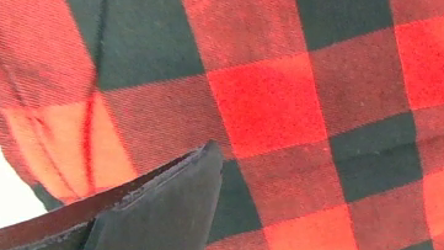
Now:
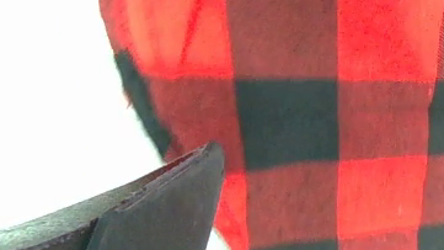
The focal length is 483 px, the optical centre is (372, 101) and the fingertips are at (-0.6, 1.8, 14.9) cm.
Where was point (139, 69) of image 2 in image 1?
[53, 195]
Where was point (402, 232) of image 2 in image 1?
out of view
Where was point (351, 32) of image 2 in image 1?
[236, 116]
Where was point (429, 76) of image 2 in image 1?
[320, 136]
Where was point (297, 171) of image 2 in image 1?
[227, 246]
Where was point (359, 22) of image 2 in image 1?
[240, 106]
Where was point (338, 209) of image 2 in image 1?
out of view
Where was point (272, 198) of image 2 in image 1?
out of view
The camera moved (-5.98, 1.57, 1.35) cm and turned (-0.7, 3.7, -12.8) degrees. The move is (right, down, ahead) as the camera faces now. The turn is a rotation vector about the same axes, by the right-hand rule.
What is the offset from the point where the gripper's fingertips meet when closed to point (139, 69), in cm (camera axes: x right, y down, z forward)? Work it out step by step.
In image 1: (53, 195)
Lens distortion: small
Without the rotation = (53, 195) rotated by (0.7, -3.7, 12.8) degrees = (-6, 113)
Disparity in x = -6 - 139 = -145 px
Pixels from centre = -6 - 372 = -378 px
Depth = (focal length × move right - pixels from centre × move ahead) / disparity = (483 × (-5.98) - (-378) × 1.35) / (-145) = (-2888.34 - (-510.3)) / (-145) = -2378.04 / (-145) = 16.4 cm
Right of the camera = (x - centre x) × depth / focal length = (139 - 372) × 16.4 / 483 = -7.9 cm
Down from the camera = (y - centre y) × depth / focal length = (69 - 101) × 16.4 / 483 = -1.1 cm
Offset = (right, down, depth) - fingertips = (-7.9, -1.1, 16.4) - (-0.6, 1.8, 14.9) = (-7.3, -2.9, 1.5) cm
Would closing now pinch that exact spot? no
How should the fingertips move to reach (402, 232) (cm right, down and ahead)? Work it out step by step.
In image 1: out of view, so can't triangulate
Estimated depth ≈ 22.2 cm
Right of the camera = (x - centre x) × depth / focal length = (402 - 372) × 22.2 / 483 = 1.4 cm
Down from the camera = (y - centre y) × depth / focal length = (232 - 101) × 22.2 / 483 = 6.0 cm
Offset = (right, down, depth) - fingertips = (1.4, 6.0, 22.2) - (-0.6, 1.8, 14.9) = (2.0, 4.2, 7.3) cm
Would closing now pinch that exact spot? no
